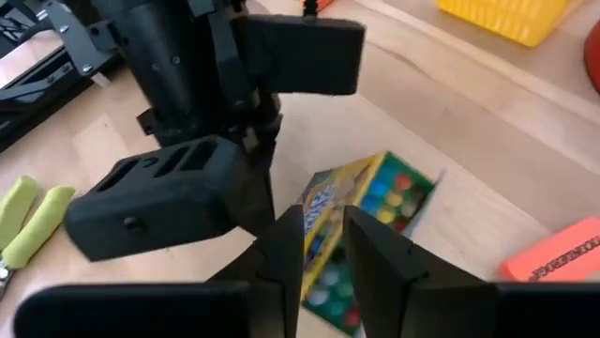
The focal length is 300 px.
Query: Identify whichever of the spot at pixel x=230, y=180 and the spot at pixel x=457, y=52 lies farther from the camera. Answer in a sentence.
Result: Ranking the spot at pixel x=230, y=180 and the spot at pixel x=457, y=52 by depth, the farther comes out as the spot at pixel x=457, y=52.
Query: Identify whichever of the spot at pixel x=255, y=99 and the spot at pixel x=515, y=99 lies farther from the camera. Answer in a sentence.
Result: Ranking the spot at pixel x=255, y=99 and the spot at pixel x=515, y=99 by depth, the farther comes out as the spot at pixel x=515, y=99.
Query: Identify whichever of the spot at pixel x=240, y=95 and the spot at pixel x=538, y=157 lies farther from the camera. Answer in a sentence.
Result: Ranking the spot at pixel x=240, y=95 and the spot at pixel x=538, y=157 by depth, the farther comes out as the spot at pixel x=538, y=157.
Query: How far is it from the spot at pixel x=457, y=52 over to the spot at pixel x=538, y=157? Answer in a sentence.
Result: Between the spot at pixel x=457, y=52 and the spot at pixel x=538, y=157, the distance is 0.107 m.
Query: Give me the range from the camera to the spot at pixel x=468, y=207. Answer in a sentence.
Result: From the look of it, the spot at pixel x=468, y=207 is 0.198 m from the camera.
